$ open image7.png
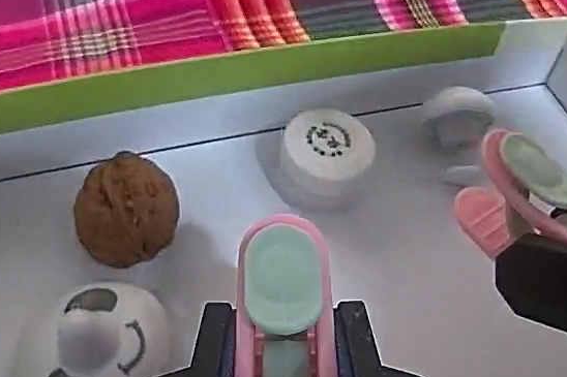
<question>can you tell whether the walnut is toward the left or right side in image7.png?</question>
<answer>Left.</answer>
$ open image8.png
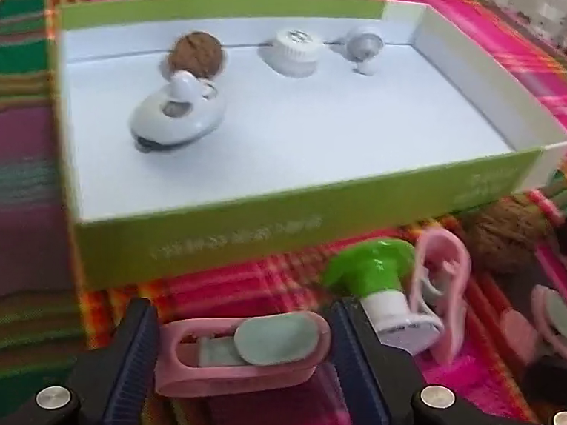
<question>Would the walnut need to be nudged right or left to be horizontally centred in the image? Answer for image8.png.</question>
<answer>Right.</answer>
